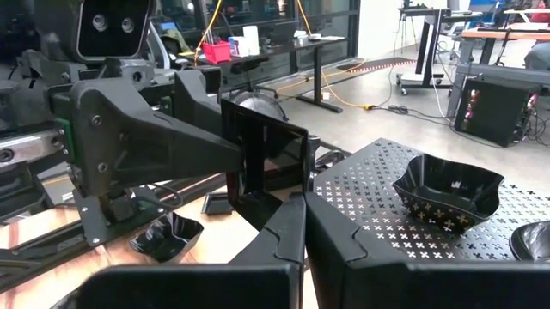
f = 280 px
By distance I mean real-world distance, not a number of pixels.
Distance, point <402, 195> to point <473, 21>? Answer: 3424 mm
What is the depth value of point <473, 21>? Answer: 2816 mm
I want to know how far point <184, 45> is from point <516, 219>. Answer: 3234 mm
how far behind point <161, 226>, depth-wise, is point <184, 45>? Answer: 2527 mm
So how far away from us is point <9, 40> in this picture? Answer: 166 mm
Depth of point <402, 195> from the viewer? Answer: 288 mm
